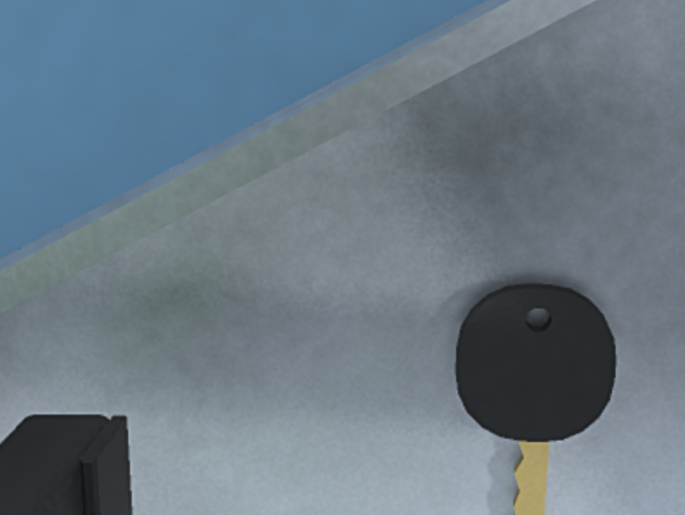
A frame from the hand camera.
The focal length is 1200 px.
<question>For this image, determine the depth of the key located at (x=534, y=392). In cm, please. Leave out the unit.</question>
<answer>19.2</answer>
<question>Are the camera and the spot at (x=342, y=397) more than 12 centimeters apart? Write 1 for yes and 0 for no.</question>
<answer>1</answer>
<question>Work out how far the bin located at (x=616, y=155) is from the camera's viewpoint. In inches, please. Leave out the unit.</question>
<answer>7.3</answer>
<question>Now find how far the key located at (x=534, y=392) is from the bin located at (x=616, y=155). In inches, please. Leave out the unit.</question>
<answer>1.6</answer>
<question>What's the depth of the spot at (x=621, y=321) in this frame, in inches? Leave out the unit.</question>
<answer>7.6</answer>
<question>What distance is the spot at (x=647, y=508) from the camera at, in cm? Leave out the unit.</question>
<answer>19.8</answer>
